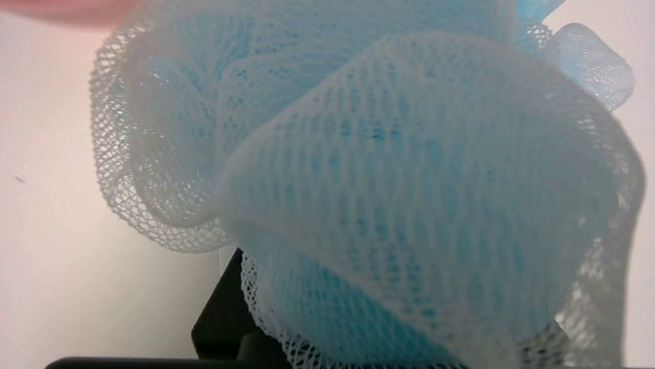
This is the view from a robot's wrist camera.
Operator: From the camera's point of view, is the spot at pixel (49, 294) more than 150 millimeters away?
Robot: Yes.
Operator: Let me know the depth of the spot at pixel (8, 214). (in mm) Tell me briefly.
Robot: Close to 207 millimeters.
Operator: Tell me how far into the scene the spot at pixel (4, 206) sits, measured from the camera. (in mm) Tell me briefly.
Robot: Roughly 207 millimeters from the viewpoint.
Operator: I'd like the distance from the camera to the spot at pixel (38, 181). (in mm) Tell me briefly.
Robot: 207 millimeters or so.
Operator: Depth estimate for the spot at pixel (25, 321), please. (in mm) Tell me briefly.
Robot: Roughly 208 millimeters from the viewpoint.
